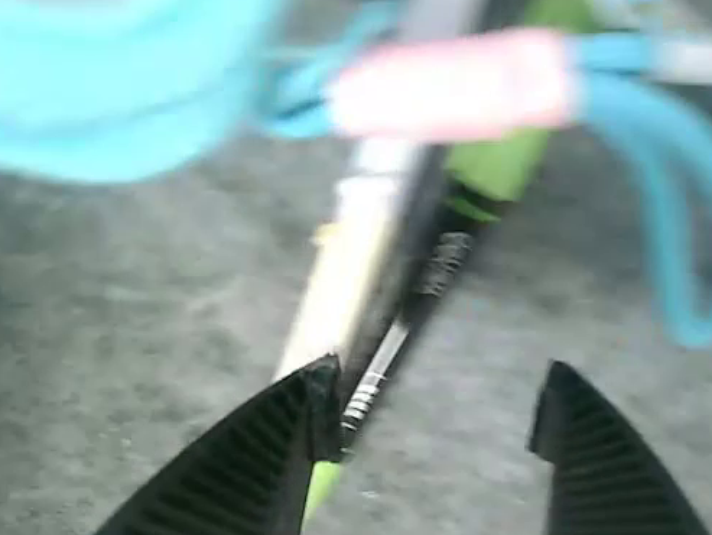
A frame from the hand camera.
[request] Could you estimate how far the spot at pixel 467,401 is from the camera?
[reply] 15.8 cm.
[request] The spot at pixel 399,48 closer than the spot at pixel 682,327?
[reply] Yes.
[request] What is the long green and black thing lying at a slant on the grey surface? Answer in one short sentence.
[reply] It looks like a pen or marker with a green and black body.
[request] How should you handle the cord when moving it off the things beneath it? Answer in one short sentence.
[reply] Grip it at the pink band and lift it slowly so that it doesn't snag or drag the things under it.
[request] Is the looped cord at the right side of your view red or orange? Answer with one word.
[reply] Blue.
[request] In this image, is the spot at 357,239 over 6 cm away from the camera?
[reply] Yes.
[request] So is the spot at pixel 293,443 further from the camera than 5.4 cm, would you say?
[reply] Yes.
